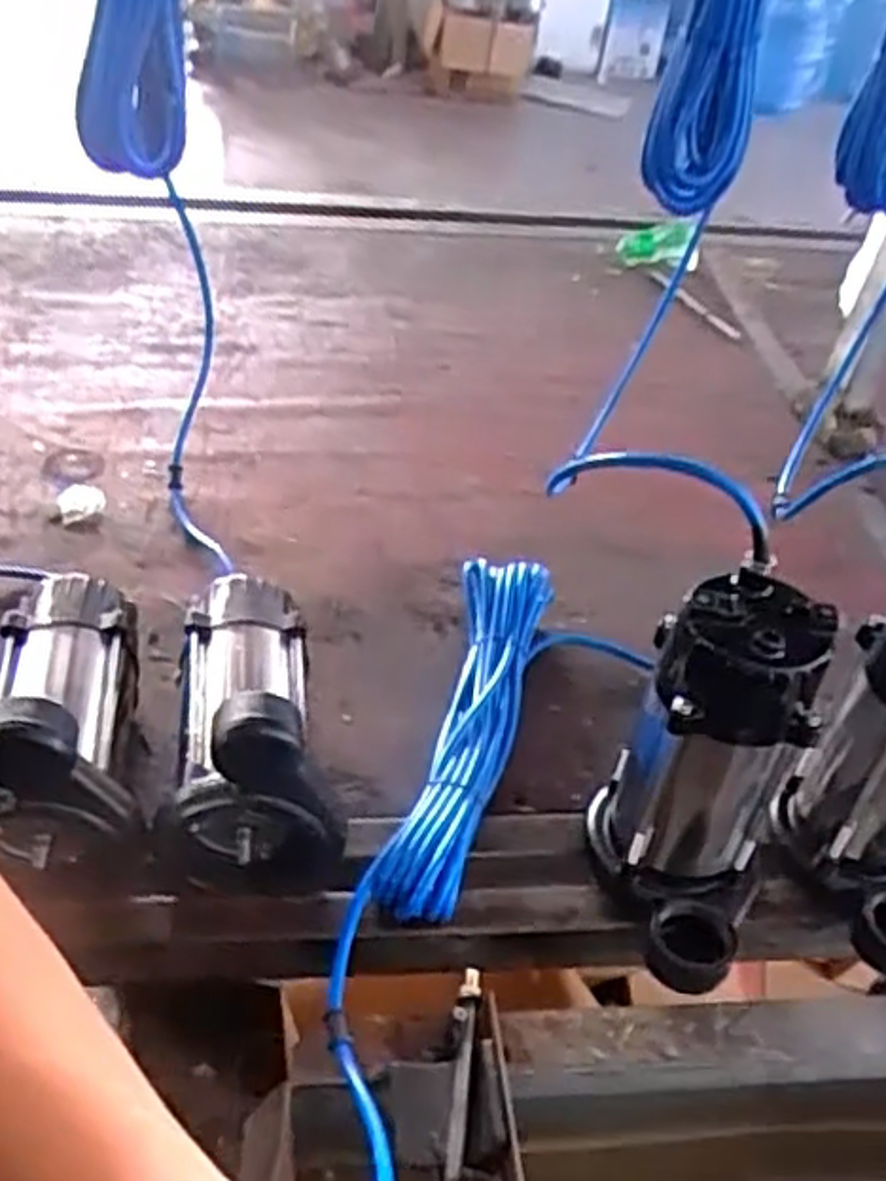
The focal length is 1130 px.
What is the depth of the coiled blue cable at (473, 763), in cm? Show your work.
Opposite edges: (517, 559), (406, 923)
Physical span ≈ 28.8 cm
Apparent span = √((517 - 406)² + (923 - 559)²) = 381 px
Distance from the camera = focal length · physical span / apparent span = 1130 · 28.8 / 381 = 85.4 cm
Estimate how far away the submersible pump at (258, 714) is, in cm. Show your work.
Opposite edges: (273, 583), (229, 891)
Physical span ≈ 21.6 cm
Apparent span = √((273 - 229)² + (891 - 583)²) = 311 px
Distance from the camera = focal length · physical span / apparent span = 1130 · 21.6 / 311 = 78.5 cm
